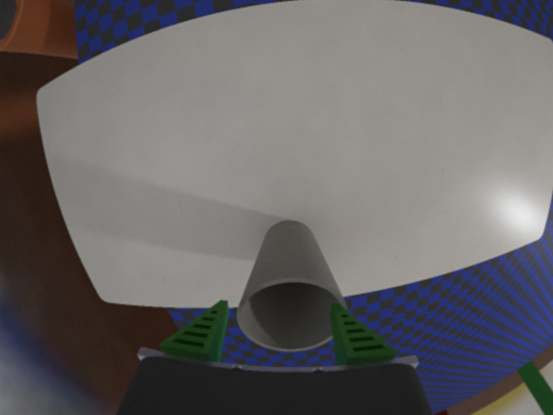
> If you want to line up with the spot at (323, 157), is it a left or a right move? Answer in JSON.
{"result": "right"}
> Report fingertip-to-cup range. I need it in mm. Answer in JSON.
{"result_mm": 59}
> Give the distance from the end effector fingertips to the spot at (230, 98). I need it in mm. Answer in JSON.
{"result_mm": 162}
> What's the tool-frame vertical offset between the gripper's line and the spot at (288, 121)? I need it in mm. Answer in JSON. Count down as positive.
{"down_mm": -102}
